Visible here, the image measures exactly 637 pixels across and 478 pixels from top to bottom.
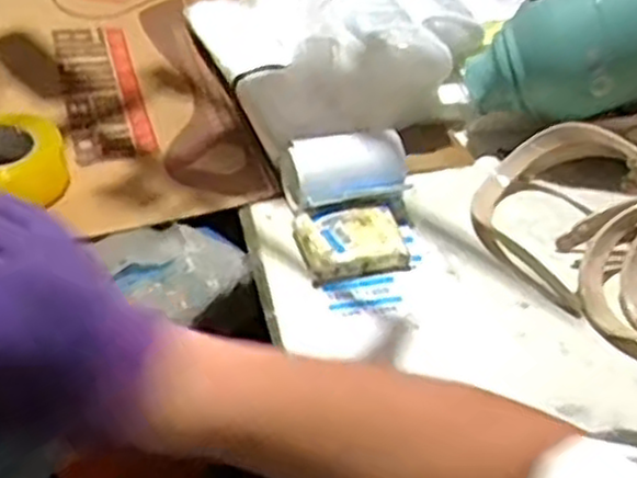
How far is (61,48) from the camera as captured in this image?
45.15 inches

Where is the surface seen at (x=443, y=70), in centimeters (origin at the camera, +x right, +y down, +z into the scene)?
(14.0, -18.8, 95.6)

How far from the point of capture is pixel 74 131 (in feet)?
3.324

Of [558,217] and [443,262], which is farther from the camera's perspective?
[558,217]

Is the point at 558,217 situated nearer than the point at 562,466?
No

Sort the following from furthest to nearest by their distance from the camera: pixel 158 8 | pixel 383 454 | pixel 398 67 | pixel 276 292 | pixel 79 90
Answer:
pixel 158 8 → pixel 79 90 → pixel 398 67 → pixel 276 292 → pixel 383 454

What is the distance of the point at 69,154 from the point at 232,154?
0.184 meters

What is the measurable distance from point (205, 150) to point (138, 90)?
0.572ft

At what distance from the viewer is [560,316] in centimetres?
79.3

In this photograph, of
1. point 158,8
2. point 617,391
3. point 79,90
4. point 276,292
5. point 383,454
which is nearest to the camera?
point 383,454

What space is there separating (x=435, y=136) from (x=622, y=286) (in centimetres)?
33.4

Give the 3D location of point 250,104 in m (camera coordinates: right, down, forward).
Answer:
(-0.080, -0.159, 1.021)

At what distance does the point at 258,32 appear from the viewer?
45.23 inches

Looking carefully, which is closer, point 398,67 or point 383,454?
point 383,454

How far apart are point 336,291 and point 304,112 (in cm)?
23.7

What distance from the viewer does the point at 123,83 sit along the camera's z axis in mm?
1103

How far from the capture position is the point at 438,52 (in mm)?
931

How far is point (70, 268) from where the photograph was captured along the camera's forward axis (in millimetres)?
346

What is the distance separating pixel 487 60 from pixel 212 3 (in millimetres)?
451

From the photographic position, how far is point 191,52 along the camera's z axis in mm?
1157

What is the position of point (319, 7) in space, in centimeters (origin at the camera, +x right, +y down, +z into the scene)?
(0.1, -27.8, 102.9)

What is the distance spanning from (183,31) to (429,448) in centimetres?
91.7

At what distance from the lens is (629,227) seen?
88.3 cm
